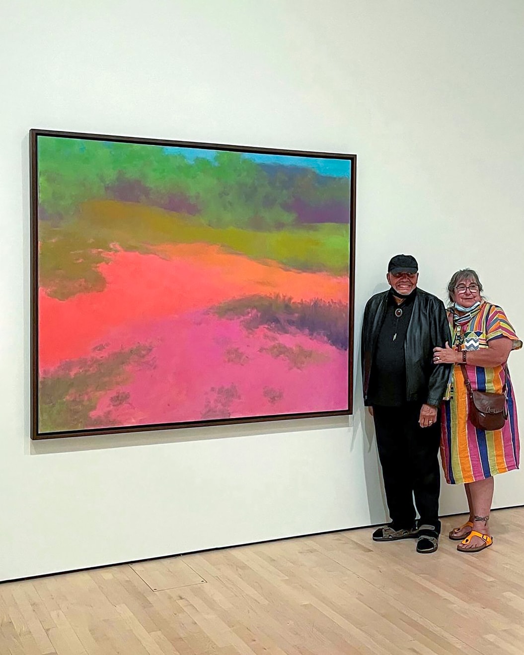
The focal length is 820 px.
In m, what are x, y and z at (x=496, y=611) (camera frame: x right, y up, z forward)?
(0.91, -1.10, 3.15)

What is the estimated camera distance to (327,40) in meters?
3.98

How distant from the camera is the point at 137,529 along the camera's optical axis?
145 inches

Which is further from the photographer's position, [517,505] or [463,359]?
[517,505]

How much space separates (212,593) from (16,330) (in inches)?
53.5

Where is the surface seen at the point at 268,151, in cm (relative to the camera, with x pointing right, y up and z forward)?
(3, 83, 384)

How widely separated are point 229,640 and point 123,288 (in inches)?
60.6

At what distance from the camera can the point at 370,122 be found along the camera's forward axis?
413 centimetres

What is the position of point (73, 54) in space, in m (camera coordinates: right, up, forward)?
(-0.80, 1.16, 3.47)

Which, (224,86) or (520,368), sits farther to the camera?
(520,368)

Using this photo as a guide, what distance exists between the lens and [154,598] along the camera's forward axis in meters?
3.26

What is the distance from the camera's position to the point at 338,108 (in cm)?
405

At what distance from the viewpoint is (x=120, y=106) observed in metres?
3.57

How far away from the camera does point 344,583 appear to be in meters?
3.43

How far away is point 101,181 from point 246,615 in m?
1.88

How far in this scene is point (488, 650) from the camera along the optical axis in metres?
2.82

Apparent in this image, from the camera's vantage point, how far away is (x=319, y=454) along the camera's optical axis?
4.11 meters

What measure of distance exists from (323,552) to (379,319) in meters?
1.15

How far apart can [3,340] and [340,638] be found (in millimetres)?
1800

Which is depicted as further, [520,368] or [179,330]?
[520,368]

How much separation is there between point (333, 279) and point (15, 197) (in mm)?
1550
